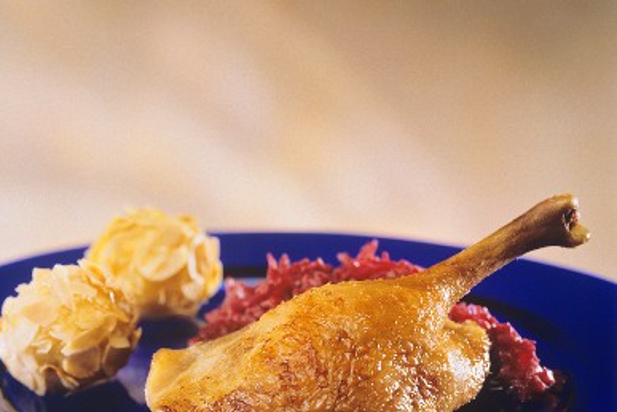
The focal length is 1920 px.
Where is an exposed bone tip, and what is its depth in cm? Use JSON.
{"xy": [571, 219], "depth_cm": 80.5}
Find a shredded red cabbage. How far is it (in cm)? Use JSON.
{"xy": [361, 269], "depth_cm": 84.7}
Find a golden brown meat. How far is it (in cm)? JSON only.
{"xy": [345, 368], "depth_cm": 71.9}
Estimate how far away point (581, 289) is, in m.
0.927
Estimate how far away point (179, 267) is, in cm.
90.2
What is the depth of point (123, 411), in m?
0.790
